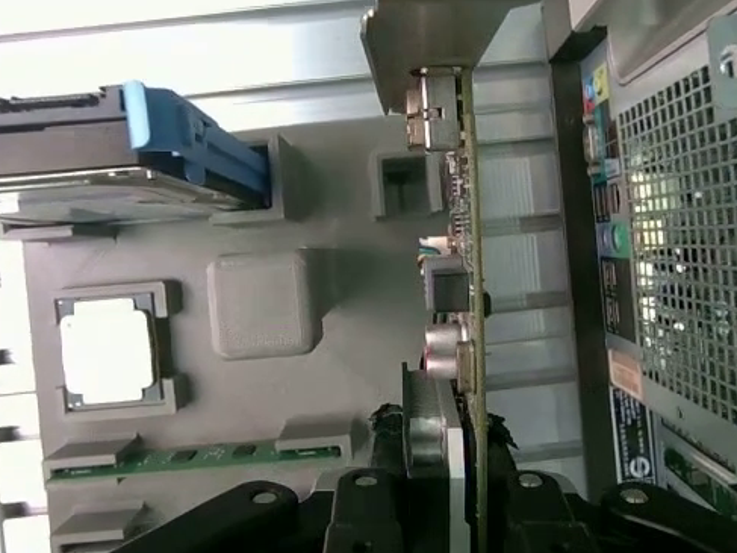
Q1. Can you tell how far the surface at column 403, row 444 is from the camera, in mm? Answer in a sentence.
A1. The surface at column 403, row 444 appears at a camera distance of 125 mm.

Q2. Range to the surface at column 718, row 281, in mm? Answer in a sentence.
A2. Seen from the camera, the surface at column 718, row 281 lies at a depth of 178 mm.

Q3. Please tell me the depth of the surface at column 153, row 35 as seen from the camera. Measure in mm. Answer in a sentence.
A3. The depth at the surface at column 153, row 35 is 308 mm.

Q4. Is the surface at column 283, row 47 more distant from the camera than 600 mm?
A4. No.

